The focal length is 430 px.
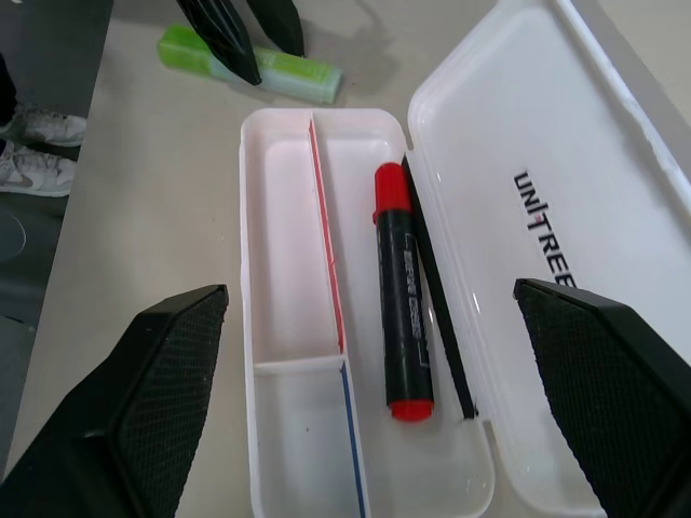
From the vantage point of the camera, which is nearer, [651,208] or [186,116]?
[651,208]

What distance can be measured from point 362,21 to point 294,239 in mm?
183

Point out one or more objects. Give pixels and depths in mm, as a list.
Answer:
- red marker [402, 295]: 191 mm

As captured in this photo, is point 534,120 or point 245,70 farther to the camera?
point 245,70

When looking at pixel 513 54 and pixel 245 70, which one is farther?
pixel 245 70

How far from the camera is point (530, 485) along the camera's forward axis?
0.550 ft

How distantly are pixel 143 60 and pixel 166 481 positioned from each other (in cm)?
27.0

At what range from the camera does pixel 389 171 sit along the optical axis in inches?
8.83

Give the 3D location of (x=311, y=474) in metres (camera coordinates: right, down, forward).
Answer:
(-0.011, 0.087, 0.170)

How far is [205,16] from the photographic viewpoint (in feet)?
0.75

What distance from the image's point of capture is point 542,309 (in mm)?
92

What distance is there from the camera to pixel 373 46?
11.61 inches

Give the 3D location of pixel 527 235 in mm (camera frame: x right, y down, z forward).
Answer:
(75, -9, 171)

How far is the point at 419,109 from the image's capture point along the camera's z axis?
0.23 m

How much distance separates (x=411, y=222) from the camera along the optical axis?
21.1 centimetres

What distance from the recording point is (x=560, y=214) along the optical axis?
0.16 m

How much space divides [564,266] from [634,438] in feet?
0.34

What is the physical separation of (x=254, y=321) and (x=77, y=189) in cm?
11.7
